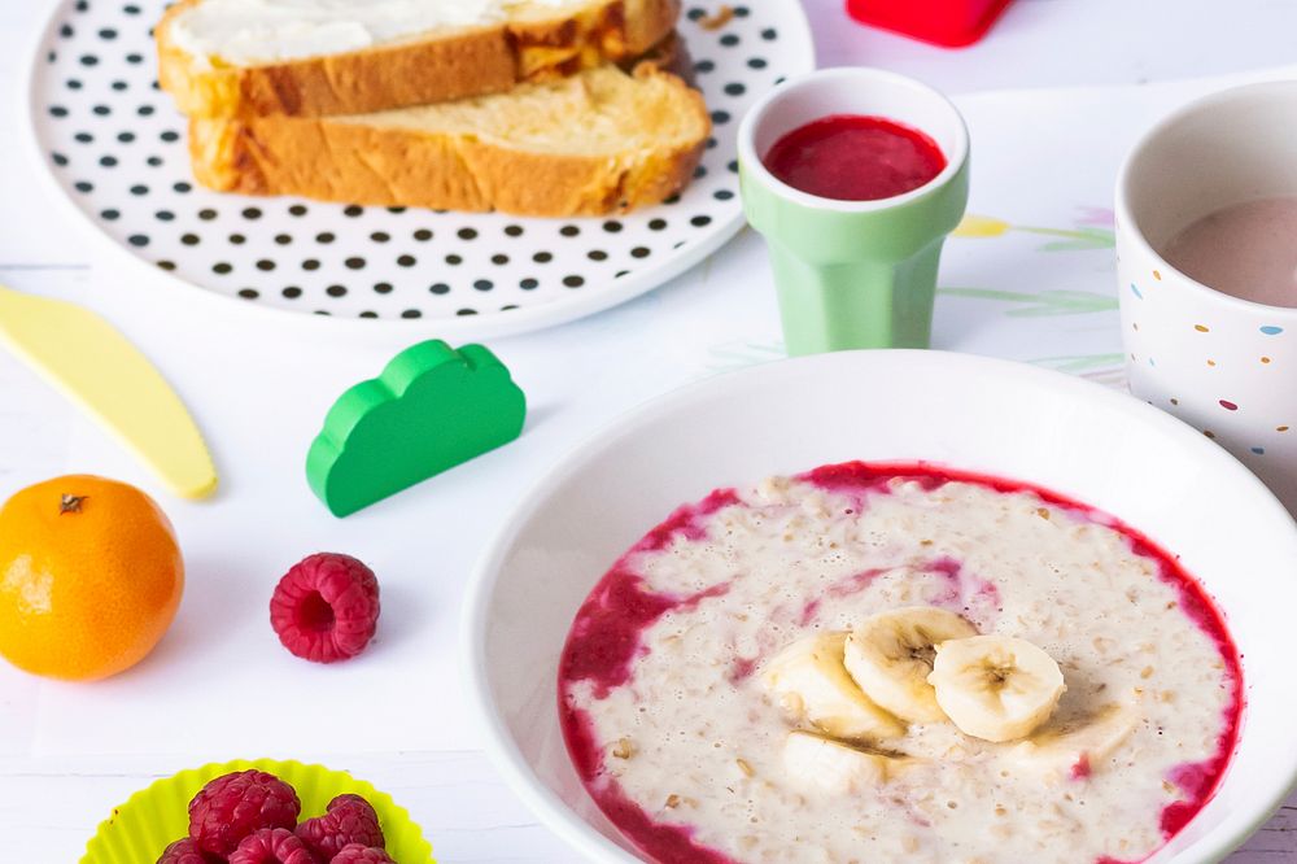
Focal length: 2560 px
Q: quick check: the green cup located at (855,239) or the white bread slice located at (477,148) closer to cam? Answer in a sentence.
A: That would be the green cup.
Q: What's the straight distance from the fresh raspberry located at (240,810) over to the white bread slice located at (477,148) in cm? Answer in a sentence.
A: They're about 22.4 cm apart.
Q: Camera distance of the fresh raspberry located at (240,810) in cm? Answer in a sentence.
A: I'd say 48.9 cm.
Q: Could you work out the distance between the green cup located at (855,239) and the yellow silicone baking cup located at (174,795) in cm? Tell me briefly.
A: roughly 19.0 cm
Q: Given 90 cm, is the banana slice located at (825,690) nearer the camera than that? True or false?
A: True.
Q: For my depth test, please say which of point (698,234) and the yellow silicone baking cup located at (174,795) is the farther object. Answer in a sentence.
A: Point (698,234) lies farther out.
